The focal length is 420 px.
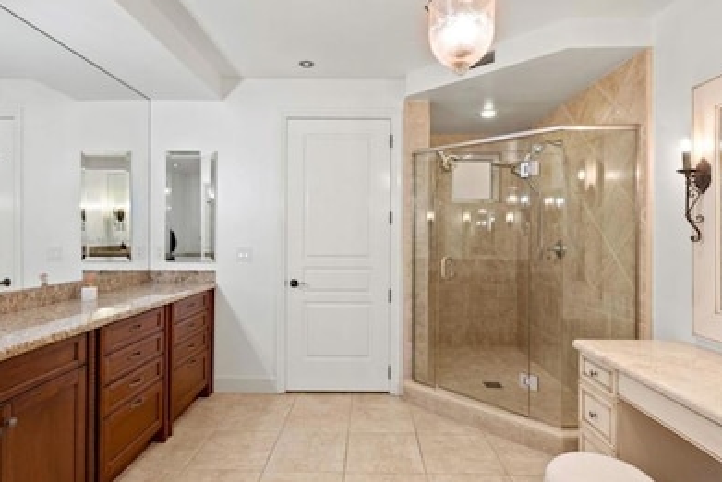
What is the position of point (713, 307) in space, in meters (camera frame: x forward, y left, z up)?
(2.02, -1.72, -0.33)

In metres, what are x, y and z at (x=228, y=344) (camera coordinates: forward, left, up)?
(3.54, 1.12, -0.88)

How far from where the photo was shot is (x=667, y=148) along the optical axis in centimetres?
235

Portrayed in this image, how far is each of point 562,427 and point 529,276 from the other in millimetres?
1128

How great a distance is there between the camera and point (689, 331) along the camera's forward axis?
2.19 metres

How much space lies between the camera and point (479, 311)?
3.79 m

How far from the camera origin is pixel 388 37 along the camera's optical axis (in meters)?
2.82

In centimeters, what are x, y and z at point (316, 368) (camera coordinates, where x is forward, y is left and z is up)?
(354, 37, -108)

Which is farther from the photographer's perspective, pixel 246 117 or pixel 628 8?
pixel 246 117

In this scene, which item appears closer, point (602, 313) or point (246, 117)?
point (602, 313)

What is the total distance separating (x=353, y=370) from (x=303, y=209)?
142 cm

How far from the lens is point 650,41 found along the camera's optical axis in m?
2.50

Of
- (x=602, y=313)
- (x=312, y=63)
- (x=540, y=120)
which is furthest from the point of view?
(x=540, y=120)

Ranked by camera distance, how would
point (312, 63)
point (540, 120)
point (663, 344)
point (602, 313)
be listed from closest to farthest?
point (663, 344) < point (602, 313) < point (312, 63) < point (540, 120)

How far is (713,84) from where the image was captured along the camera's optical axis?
6.70 feet

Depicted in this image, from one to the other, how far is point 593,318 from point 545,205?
33.3 inches

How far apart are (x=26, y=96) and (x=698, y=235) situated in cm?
376

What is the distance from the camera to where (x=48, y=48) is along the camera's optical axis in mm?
2365

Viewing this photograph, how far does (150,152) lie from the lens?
11.5 ft

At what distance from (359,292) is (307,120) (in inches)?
59.5

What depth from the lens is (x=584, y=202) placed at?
9.39ft

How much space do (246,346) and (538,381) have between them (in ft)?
7.52

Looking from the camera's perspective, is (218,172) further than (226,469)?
Yes
